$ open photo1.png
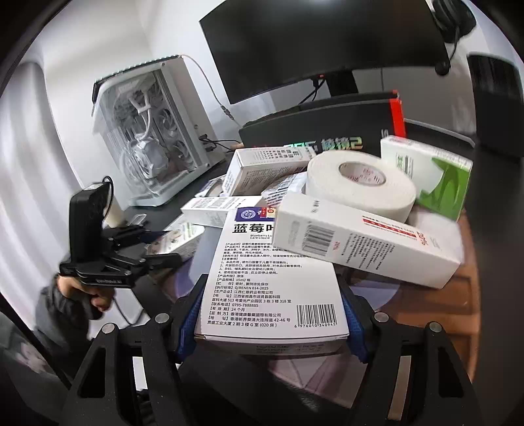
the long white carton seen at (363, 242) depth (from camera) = 3.9 inches
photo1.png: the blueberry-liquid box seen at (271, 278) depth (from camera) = 4.0 inches
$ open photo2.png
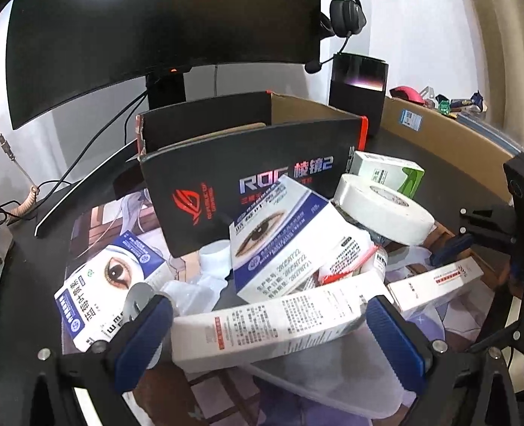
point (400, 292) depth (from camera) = 5.5 inches
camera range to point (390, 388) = 3.9 inches
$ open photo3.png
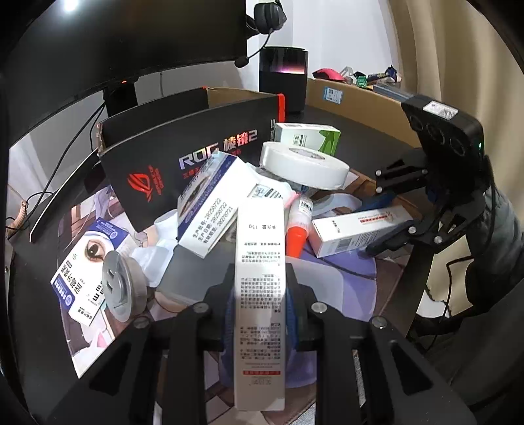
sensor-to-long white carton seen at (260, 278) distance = 4.1 inches
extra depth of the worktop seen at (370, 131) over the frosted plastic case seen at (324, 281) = 12.7 inches
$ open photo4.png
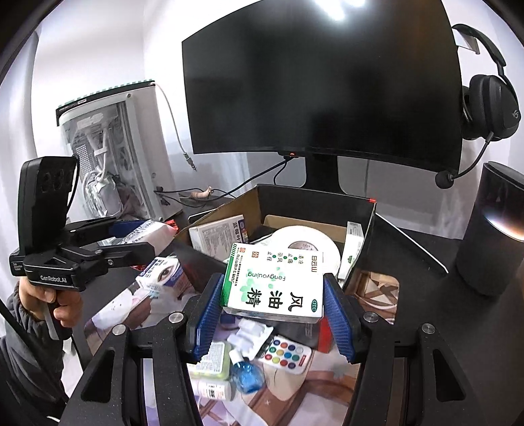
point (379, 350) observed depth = 2.0 inches
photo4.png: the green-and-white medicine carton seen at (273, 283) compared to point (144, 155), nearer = the green-and-white medicine carton seen at (273, 283)
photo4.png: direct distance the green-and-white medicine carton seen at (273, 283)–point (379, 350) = 2.6 inches
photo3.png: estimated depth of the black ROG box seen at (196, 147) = 7.7 inches
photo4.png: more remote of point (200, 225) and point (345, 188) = point (345, 188)
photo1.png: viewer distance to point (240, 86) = 19.4 inches
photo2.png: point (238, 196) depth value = 8.0 inches
